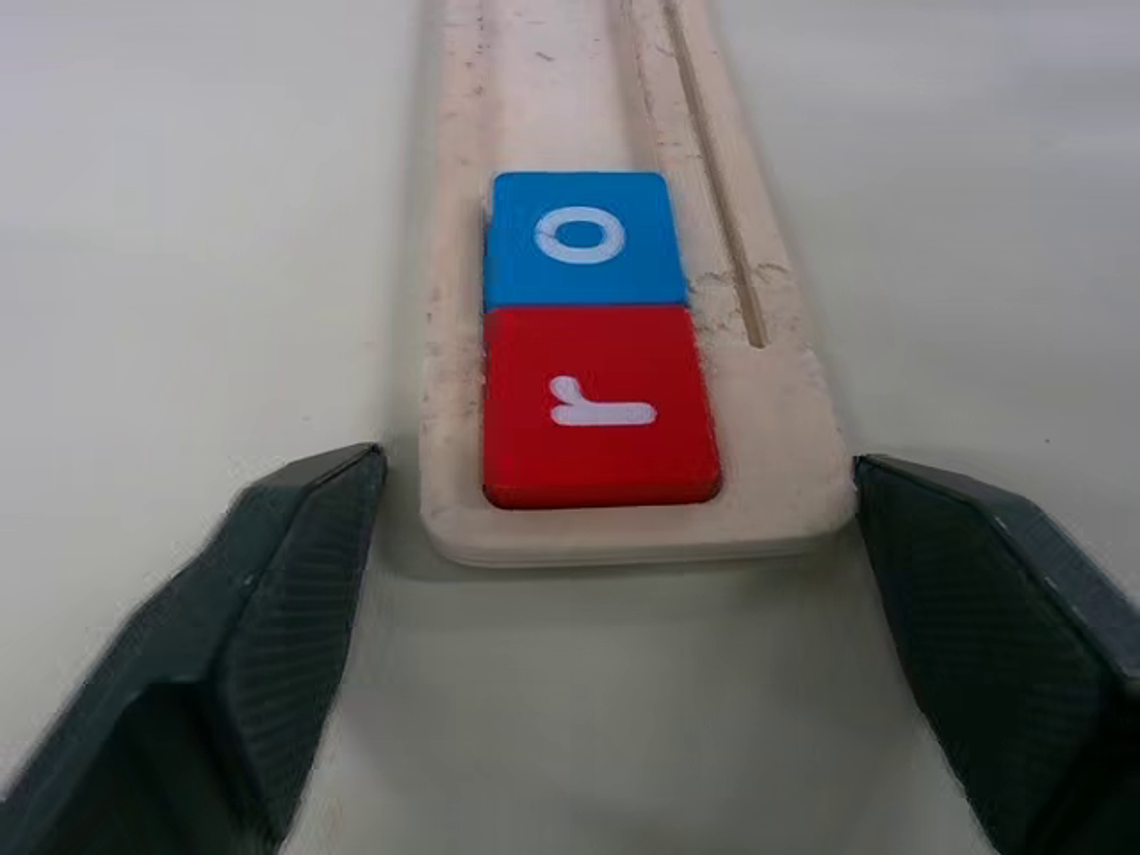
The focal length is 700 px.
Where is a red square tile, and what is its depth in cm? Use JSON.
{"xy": [595, 414], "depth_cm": 9.5}
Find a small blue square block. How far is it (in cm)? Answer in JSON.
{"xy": [579, 239], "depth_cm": 11.1}
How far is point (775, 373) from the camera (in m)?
0.11
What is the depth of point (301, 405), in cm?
11.7
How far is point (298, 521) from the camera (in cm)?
7.1
